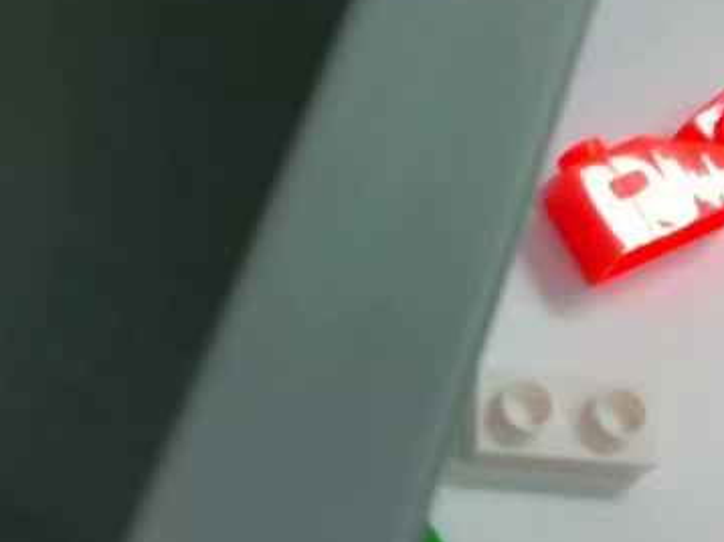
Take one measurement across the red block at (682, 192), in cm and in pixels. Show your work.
Actual size ≈ 2.0 cm
Endpoints: (657, 138), (702, 236)
Size in the image = sqrt((702 - 657)^2 + (236 - 138)^2) = 108 px
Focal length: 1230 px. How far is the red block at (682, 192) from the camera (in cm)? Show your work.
Depth = focal length * actual size / size in the image = 1230 * 2.0 / 108 = 22.8 cm
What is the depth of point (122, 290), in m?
0.212
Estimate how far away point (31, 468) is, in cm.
20.0
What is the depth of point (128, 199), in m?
0.218
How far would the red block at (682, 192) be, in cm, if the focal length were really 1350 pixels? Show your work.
Depth = focal length * actual size / size in the image = 1350 * 2.0 / 108 = 25.0 cm
